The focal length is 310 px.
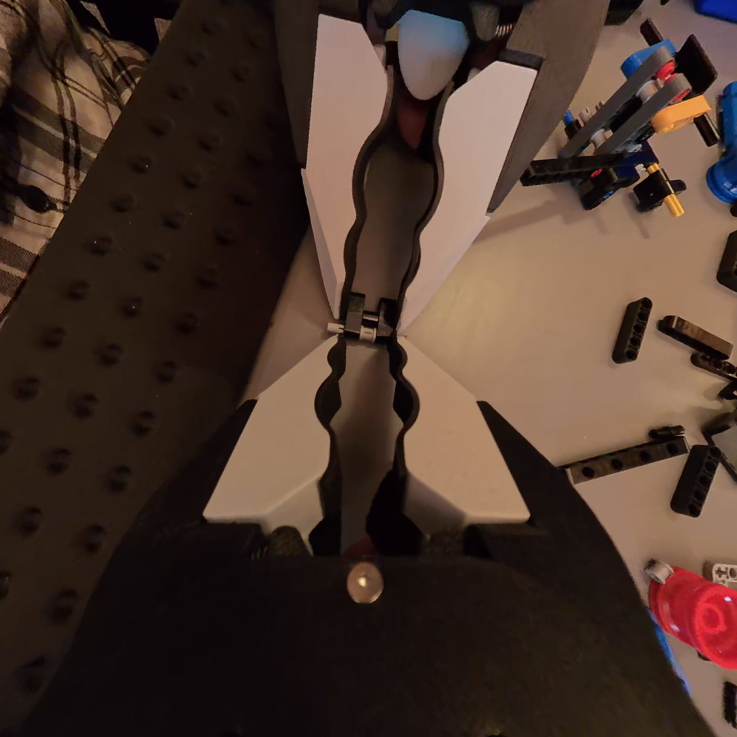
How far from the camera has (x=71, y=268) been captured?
0.430ft

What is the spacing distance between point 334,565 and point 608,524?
16.7 cm

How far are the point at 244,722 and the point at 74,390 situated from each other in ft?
0.45

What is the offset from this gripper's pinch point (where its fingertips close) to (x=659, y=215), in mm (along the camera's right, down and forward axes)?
(178, -79, 38)

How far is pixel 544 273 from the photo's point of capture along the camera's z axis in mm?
176

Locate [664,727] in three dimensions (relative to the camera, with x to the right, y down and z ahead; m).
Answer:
(0.035, 0.043, 0.037)

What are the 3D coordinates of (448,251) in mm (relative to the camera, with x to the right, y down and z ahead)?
(32, -47, 124)

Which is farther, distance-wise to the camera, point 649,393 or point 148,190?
point 649,393

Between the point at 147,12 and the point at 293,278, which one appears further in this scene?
the point at 147,12

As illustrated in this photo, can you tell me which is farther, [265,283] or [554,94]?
[265,283]

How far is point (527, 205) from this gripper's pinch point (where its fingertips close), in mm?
128

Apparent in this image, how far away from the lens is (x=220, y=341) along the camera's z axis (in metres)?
0.13

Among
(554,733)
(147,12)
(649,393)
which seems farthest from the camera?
(147,12)

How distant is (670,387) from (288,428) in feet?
0.68

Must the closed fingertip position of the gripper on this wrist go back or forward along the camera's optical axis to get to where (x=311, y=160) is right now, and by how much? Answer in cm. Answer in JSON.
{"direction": "back", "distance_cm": 3.9}

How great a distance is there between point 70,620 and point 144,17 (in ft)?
1.60

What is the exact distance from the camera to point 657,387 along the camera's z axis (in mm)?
169

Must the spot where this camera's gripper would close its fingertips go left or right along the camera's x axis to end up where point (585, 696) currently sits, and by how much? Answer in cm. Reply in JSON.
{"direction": "right", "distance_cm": 2.7}

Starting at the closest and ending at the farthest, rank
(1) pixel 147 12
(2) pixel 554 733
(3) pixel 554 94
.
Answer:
(2) pixel 554 733 → (3) pixel 554 94 → (1) pixel 147 12

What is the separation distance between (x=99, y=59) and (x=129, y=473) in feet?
1.13

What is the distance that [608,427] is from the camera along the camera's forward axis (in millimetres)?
163

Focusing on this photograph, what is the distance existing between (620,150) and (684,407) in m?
0.14

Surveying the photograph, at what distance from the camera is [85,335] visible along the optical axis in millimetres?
127

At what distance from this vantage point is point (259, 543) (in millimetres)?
61

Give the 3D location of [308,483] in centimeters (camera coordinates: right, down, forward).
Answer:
(-1.3, 2.6, 6.9)

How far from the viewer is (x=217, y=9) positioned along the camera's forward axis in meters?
0.16

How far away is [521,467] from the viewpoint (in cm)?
7.3
